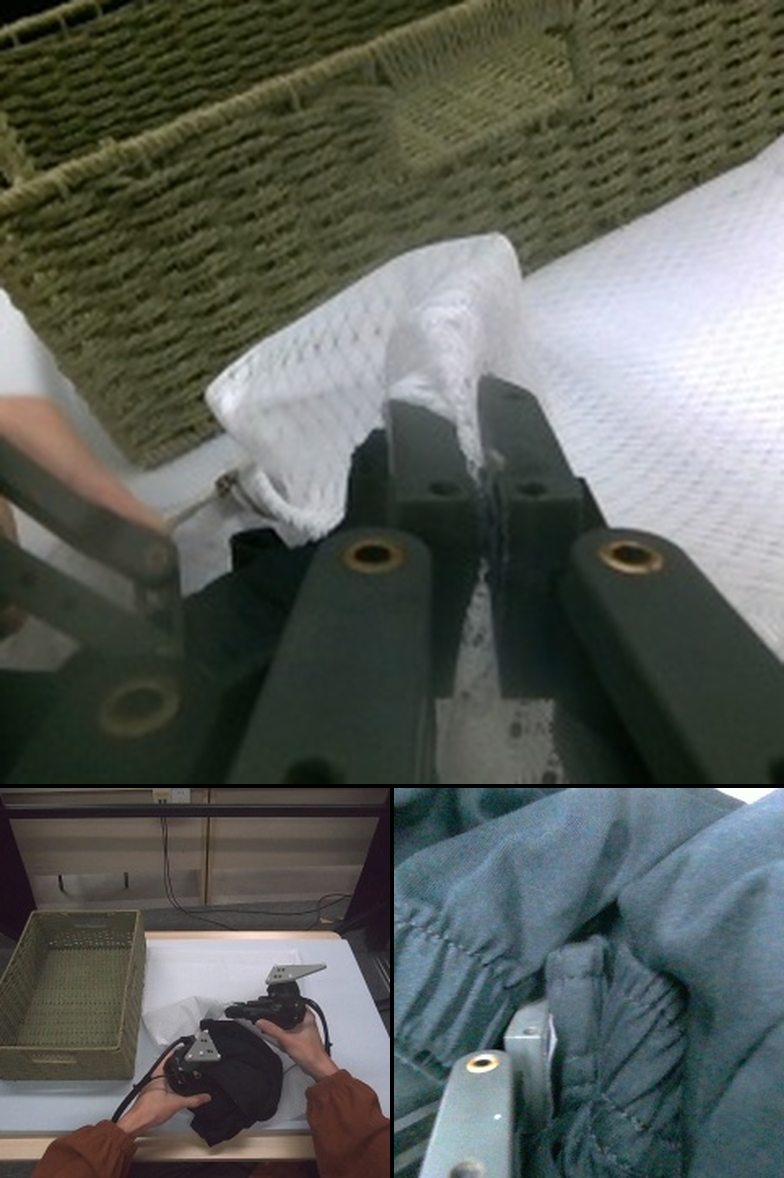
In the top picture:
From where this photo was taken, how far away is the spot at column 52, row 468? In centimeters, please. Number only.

16.9

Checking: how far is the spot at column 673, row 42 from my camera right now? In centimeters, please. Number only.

30.9

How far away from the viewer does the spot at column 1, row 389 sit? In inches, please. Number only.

14.8

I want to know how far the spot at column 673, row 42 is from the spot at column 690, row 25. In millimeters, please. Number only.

10

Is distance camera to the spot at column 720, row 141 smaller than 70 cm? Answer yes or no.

yes

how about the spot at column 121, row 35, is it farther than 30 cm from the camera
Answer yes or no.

yes

